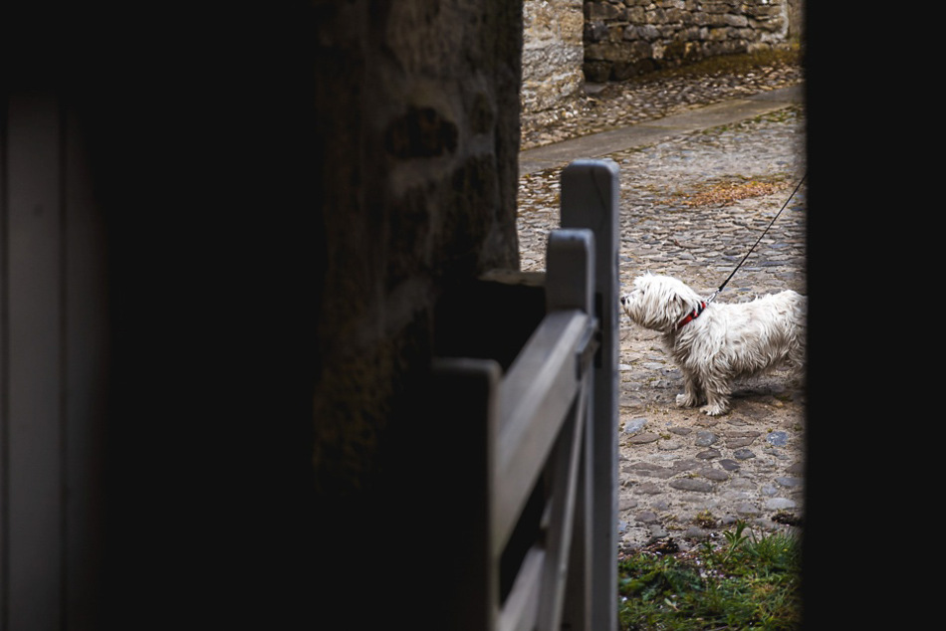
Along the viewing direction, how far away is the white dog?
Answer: 493 centimetres
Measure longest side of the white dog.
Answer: 55 centimetres
